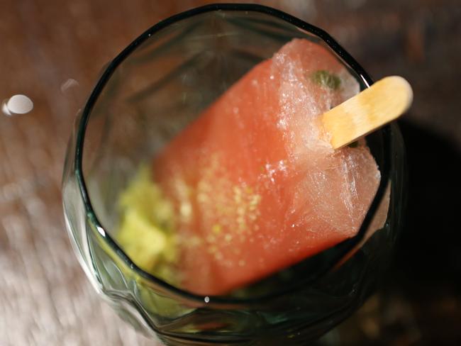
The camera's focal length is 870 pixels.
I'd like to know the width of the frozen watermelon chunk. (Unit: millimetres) 58 mm.
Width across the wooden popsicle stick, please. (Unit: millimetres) 10 mm.
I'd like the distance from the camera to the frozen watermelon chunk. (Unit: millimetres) 252 mm.
